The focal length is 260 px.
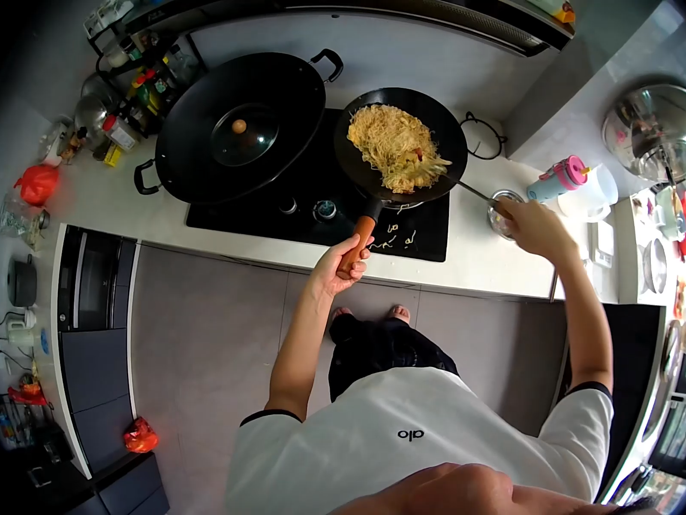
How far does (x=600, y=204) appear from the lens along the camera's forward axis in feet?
1.60

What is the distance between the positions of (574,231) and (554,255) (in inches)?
30.38

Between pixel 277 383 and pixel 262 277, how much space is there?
2.697ft

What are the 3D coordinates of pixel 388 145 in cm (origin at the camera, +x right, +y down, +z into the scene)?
(10.7, -27.2, 59.6)

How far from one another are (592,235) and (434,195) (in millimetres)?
708

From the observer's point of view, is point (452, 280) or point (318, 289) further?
point (452, 280)

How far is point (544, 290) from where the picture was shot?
2.086 ft

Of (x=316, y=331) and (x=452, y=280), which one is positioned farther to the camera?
(x=452, y=280)

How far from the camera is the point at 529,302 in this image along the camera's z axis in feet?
4.19

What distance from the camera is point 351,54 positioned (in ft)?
2.07

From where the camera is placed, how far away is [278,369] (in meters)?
0.41

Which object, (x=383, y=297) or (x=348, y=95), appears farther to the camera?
(x=383, y=297)

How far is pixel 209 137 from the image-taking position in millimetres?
600

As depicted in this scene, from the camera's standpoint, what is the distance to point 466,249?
26.23 inches

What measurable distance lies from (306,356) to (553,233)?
422 millimetres

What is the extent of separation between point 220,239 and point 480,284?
737mm

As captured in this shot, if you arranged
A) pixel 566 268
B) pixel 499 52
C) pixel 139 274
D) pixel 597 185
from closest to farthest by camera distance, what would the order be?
pixel 566 268 < pixel 597 185 < pixel 499 52 < pixel 139 274

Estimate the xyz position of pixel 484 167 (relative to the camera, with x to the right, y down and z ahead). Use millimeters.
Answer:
(451, -289, 722)

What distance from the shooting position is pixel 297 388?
0.40 meters

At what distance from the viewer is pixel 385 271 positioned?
64.6 cm

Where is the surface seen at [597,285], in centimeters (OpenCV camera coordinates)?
(112.1, 12.7, 75.3)

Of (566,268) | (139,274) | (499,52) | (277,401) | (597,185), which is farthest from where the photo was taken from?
(139,274)

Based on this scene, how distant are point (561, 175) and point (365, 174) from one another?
54.3cm
